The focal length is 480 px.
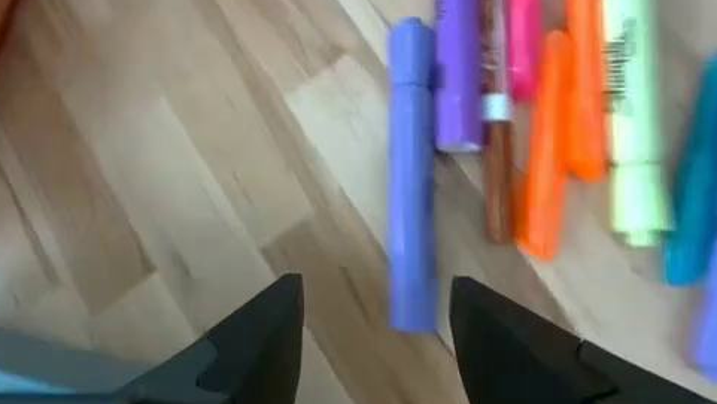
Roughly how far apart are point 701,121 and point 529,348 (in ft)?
0.504

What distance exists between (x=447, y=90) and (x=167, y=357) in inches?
6.30

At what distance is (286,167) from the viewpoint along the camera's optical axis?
0.675ft

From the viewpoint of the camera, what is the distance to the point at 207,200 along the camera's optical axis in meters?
0.209

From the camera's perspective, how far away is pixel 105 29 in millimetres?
228

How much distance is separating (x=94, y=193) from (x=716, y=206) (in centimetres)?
25.1

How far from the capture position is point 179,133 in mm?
215

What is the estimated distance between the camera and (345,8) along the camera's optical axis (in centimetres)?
21.1

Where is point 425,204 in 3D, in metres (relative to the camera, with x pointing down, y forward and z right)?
(0.001, 0.183, 0.025)

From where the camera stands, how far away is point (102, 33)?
0.747 feet

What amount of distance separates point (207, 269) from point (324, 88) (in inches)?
3.63

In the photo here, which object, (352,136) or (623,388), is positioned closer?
(623,388)

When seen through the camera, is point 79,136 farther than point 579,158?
Yes

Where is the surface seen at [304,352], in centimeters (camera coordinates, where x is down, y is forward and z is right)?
(6.1, 19.5, -2.2)

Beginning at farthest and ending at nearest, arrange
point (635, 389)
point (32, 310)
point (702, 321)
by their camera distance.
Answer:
1. point (32, 310)
2. point (702, 321)
3. point (635, 389)

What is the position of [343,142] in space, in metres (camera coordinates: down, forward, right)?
(-0.025, 0.204, -0.007)

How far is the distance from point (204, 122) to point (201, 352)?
16.5 cm

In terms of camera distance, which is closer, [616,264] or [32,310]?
[616,264]

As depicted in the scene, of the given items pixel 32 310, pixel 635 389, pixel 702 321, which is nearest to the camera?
pixel 635 389

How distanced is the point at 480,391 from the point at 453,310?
20 mm

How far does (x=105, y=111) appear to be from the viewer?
0.222 m

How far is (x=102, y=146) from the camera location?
8.65 inches

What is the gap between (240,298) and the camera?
0.660 feet
